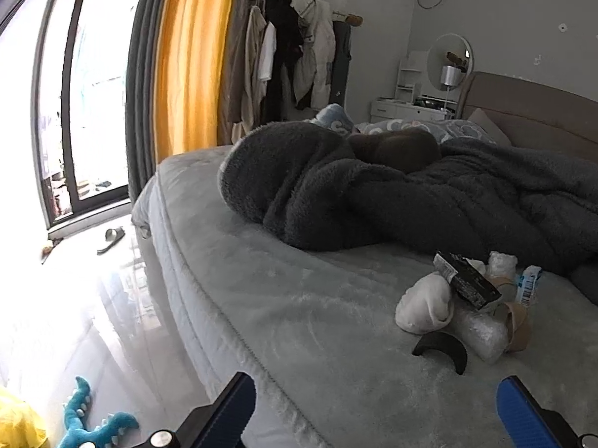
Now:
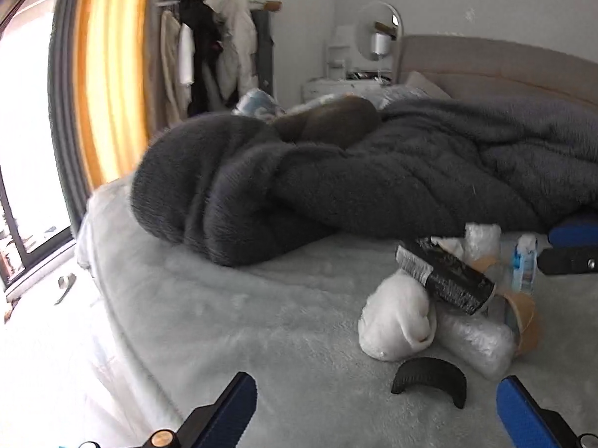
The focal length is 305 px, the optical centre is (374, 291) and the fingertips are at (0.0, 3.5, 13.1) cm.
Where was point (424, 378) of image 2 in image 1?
[438, 346]
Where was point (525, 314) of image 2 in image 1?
[518, 318]
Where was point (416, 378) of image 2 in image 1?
[432, 344]
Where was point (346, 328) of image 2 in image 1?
[387, 308]
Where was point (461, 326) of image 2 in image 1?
[471, 318]
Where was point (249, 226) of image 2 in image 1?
[325, 219]
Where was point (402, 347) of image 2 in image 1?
[426, 322]
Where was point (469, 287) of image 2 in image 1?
[482, 291]
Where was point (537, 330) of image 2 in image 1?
[529, 337]
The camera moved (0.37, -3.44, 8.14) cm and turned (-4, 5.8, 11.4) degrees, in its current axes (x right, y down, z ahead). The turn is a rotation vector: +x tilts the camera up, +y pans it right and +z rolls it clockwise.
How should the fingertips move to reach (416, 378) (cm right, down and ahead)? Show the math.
Same point in image 1: (432, 344)
Lens distortion: small
Corrected for the turn = (432, 344) rotated by (4, -5.8, -11.4) degrees = (407, 313)
Shift in y = 313 - 378 = -65 px
Pixels from centre = 313 - 291 = 22 px
Depth = (focal length * move down - pixels from centre * move ahead) / shift = (305 * (-3.44) - 22 * 8.14) / (-65) = (-1049.2 - 179.08) / (-65) = -1228.28 / (-65) = 18.9 cm
Right of the camera ≈ 2.7 cm
Down from the camera ≈ 5.6 cm
Offset = (right, down, depth) - fingertips = (2.7, 5.6, 18.9) - (0.0, 3.5, 13.1) = (2.7, 2.1, 5.8) cm
Between the fingers? no
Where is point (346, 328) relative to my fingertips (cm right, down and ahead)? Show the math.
Same point in image 1: (387, 308)
Lens distortion: small
Corrected for the turn = (387, 308) rotated by (4, -5.8, -11.4) degrees = (357, 287)
Shift in y = 287 - 328 = -41 px
Pixels from centre = 287 - 291 = -4 px
Depth = (focal length * move down - pixels from centre * move ahead) / shift = (305 * (-3.44) - (-4) * 8.14) / (-41) = (-1049.2 - (-32.56)) / (-41) = -1016.64 / (-41) = 24.8 cm
Right of the camera = (x - centre x) * depth / focal length = (346 - 374) * 24.8 / 305 = -2.3 cm
Down from the camera = (y - centre y) * depth / focal length = (328 - 291) * 24.8 / 305 = 3.0 cm
Offset = (right, down, depth) - fingertips = (-2.3, 3.0, 24.8) - (0.0, 3.5, 13.1) = (-2.3, -0.5, 11.7) cm
Between the fingers? no
